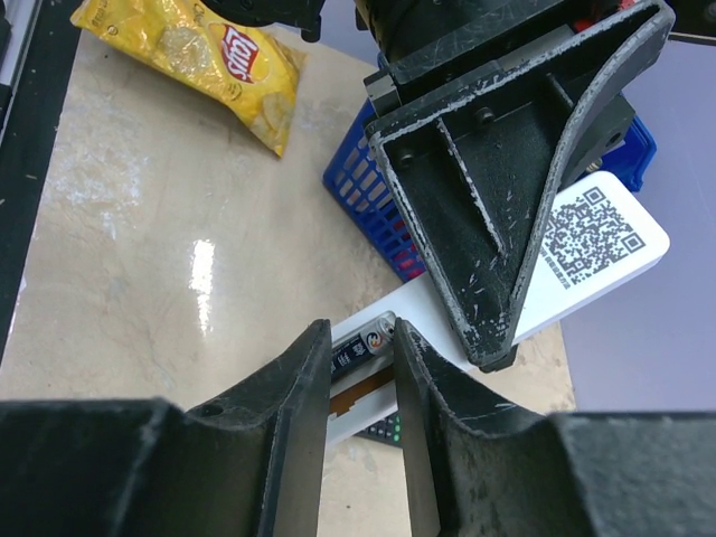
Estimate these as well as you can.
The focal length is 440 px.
1. The gripper needs to line up with the yellow chips bag at column 213, row 56; what side-to-side move does that take (m)?
0.161 metres left or so.
2. Give me the range from the camera to the yellow chips bag at column 213, row 56. In m, please.
Depth: 0.458 metres.
3. From the tips of the fingers, how far is it to the dark battery at column 366, row 346 (m)?
The gap is 0.007 metres.
